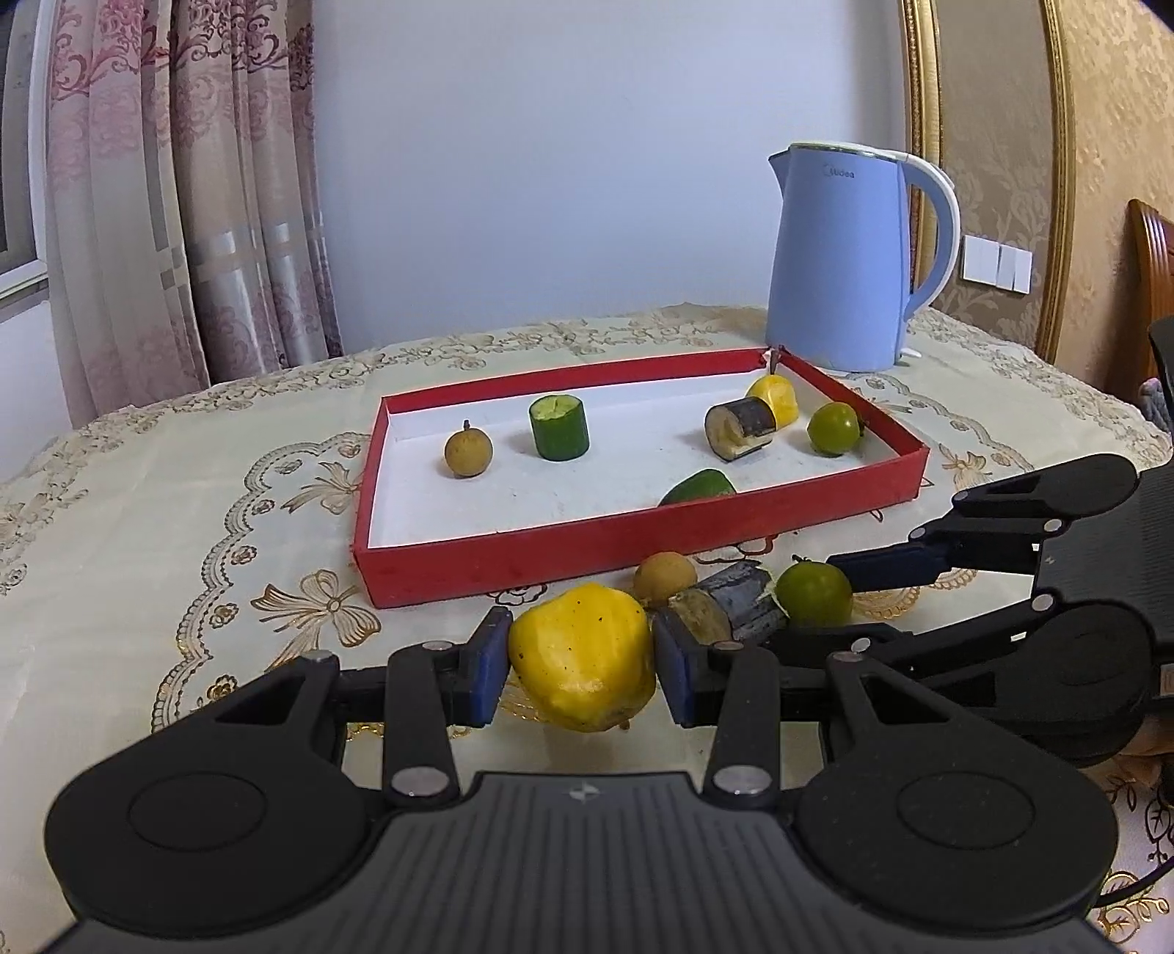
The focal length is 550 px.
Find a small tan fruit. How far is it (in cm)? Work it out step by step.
Pixel: (470, 448)
Edge pixels: (451, 470), (486, 433)
Apparent size = √((486 - 451)² + (470 - 433)²) = 51 px
Real size ≈ 3.1 cm
Distance from the camera = focal length · real size / apparent size = 550 · 3.1 / 51 = 33.4 cm
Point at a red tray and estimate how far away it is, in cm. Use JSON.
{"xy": [475, 555], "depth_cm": 23.4}
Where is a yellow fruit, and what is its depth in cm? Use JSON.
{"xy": [580, 650], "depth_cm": 13.4}
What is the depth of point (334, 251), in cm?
115.7
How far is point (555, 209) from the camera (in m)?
1.086
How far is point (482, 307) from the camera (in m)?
1.214
